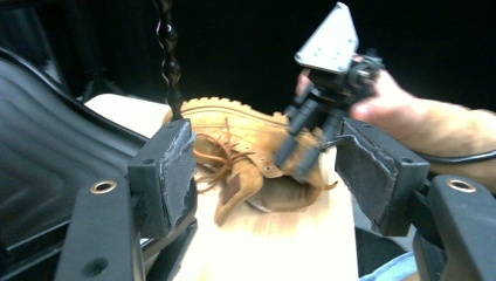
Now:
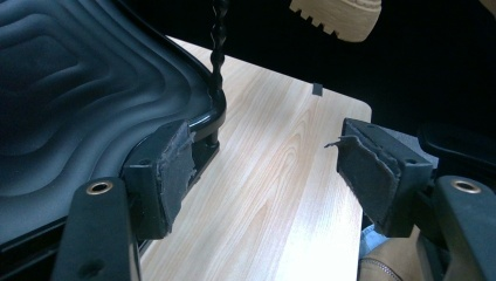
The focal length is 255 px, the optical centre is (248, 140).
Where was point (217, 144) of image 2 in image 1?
[195, 222]
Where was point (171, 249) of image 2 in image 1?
out of view
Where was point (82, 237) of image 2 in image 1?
on the gripper
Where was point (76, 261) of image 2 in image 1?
on the gripper
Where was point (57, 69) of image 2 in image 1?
out of view
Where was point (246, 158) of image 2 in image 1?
[227, 232]
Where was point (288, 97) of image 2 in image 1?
hidden
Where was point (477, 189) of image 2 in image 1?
on the gripper
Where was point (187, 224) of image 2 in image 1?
out of view
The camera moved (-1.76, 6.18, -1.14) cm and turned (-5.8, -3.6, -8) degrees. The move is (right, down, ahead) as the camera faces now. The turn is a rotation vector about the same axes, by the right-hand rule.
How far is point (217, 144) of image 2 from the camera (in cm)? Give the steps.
Same point in image 1: (195, 222)
Lens distortion: small
With the camera's turn undone = (195, 222) rotated by (5.8, 3.6, 8) degrees = (204, 187)
Shift in y = 187 - 144 = 43 px
Pixels from centre = 187 - 140 = 47 px
Depth = (focal length * move down - pixels from centre * move ahead) / shift = (255 * 6.18 - 47 * (-1.14)) / 43 = (1575.9 - (-53.58)) / 43 = 1629.48 / 43 = 37.9 cm
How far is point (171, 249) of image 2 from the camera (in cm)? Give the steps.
Same point in image 1: out of view, so can't triangulate
Estimated depth: about 26.9 cm
